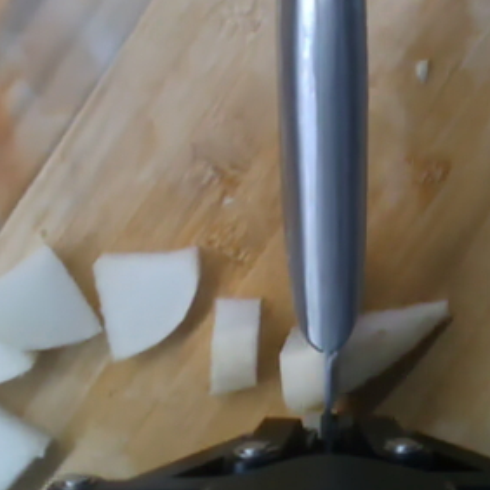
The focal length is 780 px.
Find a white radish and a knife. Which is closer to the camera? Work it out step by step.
White radish: pixel (145, 294), depth: about 26.9 cm
Knife: pixel (322, 134), depth: about 14.7 cm
Depths: 14.7 < 26.9
Answer: knife
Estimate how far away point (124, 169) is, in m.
0.27
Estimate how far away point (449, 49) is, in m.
0.27
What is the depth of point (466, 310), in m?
0.28
